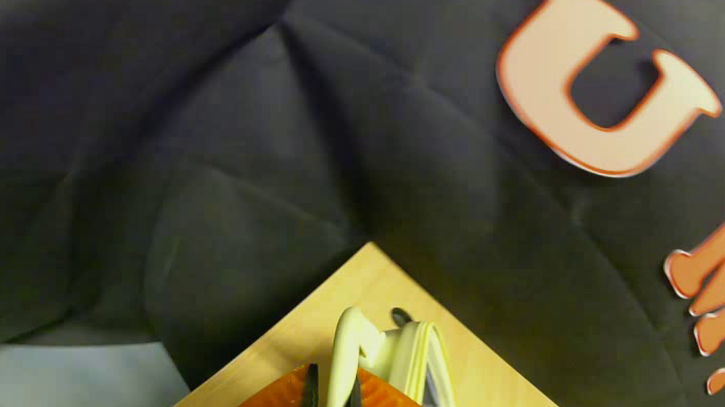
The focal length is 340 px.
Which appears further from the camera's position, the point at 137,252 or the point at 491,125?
the point at 137,252

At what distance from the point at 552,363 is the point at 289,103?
2.742 feet

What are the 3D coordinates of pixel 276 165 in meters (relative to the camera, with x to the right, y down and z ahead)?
(-0.167, -0.088, 0.633)

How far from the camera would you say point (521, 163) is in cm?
48.4

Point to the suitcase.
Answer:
[421, 357]

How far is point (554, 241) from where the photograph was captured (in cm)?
49.9

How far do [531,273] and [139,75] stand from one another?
2.506 ft

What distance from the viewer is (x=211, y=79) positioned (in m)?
0.514

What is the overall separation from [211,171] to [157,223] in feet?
0.671

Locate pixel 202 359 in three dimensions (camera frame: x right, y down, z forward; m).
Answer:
(-0.482, 0.531, 0.812)

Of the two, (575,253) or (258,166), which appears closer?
(575,253)

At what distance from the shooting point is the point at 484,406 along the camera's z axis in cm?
47.1

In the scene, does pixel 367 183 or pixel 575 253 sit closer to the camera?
pixel 575 253

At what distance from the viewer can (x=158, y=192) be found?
0.599 meters

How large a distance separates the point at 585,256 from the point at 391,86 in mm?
469

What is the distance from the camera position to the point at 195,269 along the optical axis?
28.11 inches

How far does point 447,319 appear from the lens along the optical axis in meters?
0.630

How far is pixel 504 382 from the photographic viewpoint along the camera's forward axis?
1.852 ft
